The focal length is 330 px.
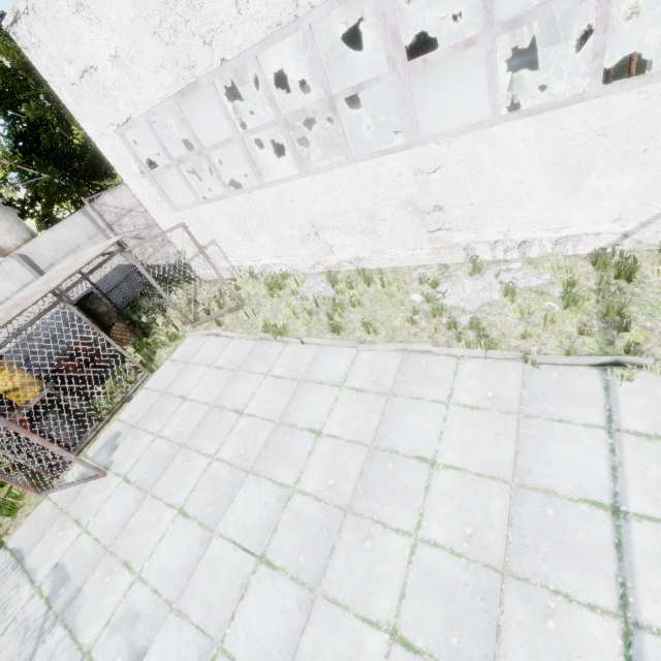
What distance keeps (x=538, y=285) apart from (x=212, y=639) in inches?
299

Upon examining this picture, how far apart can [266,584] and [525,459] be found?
12.6 ft

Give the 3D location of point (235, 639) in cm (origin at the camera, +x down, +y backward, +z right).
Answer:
(388, -415, -119)

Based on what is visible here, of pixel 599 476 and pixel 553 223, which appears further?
pixel 553 223

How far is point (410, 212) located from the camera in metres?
7.30

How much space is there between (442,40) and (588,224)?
7.30 metres

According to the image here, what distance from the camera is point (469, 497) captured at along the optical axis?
4.27 m

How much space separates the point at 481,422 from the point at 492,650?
2484 millimetres

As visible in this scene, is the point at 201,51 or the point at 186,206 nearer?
the point at 201,51

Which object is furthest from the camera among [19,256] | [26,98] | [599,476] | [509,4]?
[26,98]

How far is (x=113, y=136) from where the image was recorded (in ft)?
30.7

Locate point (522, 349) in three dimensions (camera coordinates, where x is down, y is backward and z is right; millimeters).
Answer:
(317, -5488, 3181)

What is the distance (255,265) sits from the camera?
11.0 meters

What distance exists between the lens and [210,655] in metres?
4.12

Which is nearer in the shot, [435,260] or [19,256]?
[435,260]

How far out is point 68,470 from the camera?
7809 millimetres

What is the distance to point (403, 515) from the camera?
174 inches

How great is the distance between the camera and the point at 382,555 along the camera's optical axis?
419 centimetres

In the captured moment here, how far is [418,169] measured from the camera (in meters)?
6.57

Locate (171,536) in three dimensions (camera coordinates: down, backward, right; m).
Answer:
(3.44, -5.52, -2.65)

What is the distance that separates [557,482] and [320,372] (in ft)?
13.8

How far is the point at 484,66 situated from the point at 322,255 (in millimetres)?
6694

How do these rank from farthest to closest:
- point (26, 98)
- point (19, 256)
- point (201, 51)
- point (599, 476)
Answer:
point (26, 98), point (19, 256), point (201, 51), point (599, 476)
